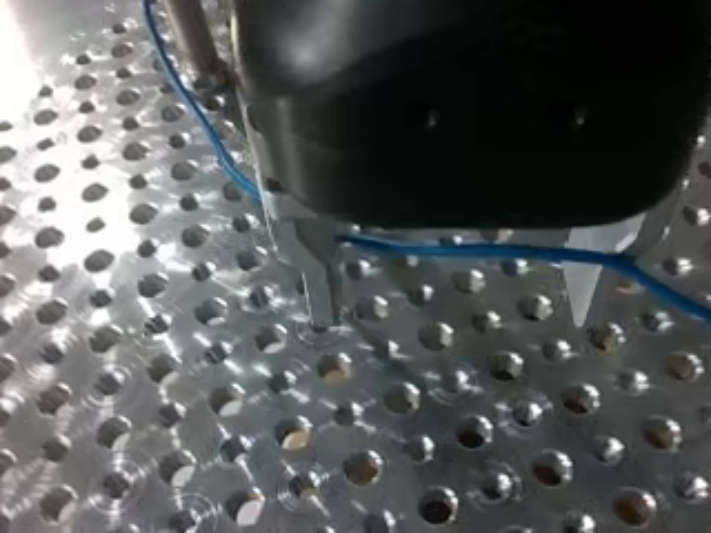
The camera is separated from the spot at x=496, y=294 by 0.186 m.
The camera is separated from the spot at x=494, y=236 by 0.196 m.
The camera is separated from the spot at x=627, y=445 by 0.157 m.
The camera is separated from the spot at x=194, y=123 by 0.238 m.
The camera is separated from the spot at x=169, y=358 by 0.185 m.
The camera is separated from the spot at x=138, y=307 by 0.196 m.
